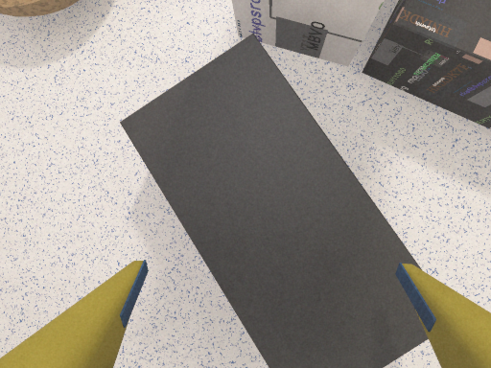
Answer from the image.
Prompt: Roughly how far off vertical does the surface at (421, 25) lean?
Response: 90 deg

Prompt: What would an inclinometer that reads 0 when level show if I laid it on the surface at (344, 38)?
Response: 90 deg

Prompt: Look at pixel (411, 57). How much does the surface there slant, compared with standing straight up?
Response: 0 deg

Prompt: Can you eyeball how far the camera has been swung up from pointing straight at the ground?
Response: 7 deg

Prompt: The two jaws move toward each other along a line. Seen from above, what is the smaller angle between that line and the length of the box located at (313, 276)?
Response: 56 deg

